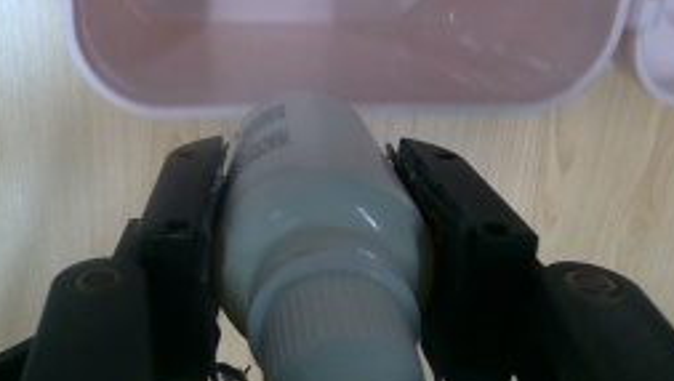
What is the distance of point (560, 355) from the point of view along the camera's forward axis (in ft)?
0.214

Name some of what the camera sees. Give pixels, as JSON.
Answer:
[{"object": "box", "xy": [334, 83]}, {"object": "bottle", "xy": [323, 241]}]

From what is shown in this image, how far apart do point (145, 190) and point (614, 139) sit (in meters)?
0.267

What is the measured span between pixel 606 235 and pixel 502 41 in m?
0.204

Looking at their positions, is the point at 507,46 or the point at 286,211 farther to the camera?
the point at 507,46

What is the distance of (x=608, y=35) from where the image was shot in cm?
18.5

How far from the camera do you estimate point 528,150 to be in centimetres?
34.5

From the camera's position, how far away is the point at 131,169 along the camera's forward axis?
11.46 inches

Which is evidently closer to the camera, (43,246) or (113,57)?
(113,57)

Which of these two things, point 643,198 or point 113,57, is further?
point 643,198

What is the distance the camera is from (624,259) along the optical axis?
399 millimetres

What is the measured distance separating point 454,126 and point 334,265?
0.882 feet

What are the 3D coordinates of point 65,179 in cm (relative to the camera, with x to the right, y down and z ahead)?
(-14.1, -0.5, 28.4)

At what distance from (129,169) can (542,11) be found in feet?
0.665

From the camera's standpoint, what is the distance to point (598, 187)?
0.369 m

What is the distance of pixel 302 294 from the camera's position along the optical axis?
0.067m

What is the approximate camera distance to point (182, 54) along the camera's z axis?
21.9 centimetres

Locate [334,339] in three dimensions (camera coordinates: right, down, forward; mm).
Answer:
(-1, 16, 63)
